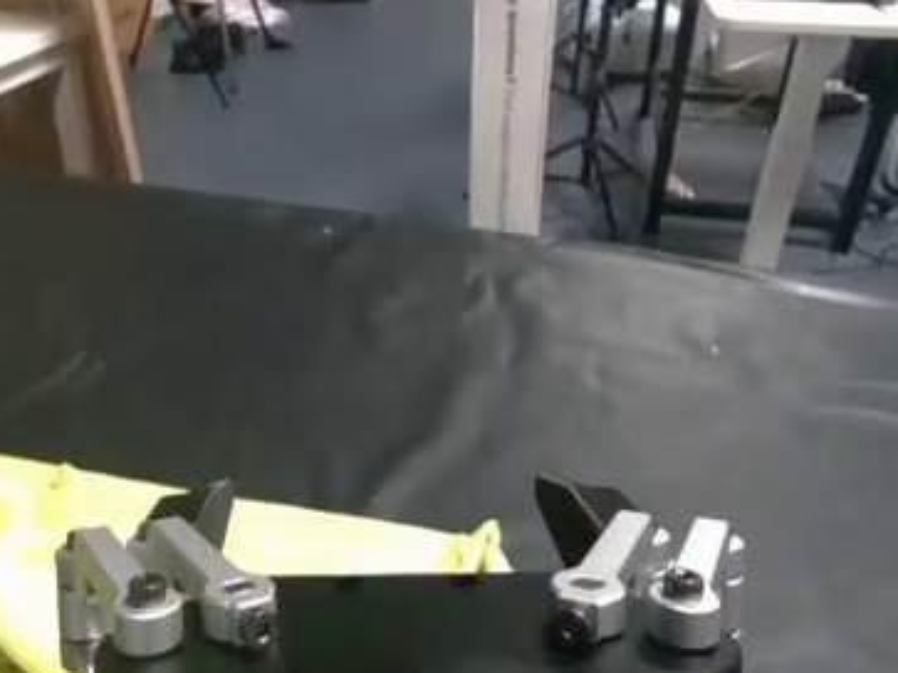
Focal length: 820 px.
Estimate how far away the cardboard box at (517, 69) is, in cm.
118.7
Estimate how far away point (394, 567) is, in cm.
35.3
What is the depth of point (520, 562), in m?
0.361
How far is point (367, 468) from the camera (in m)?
0.413
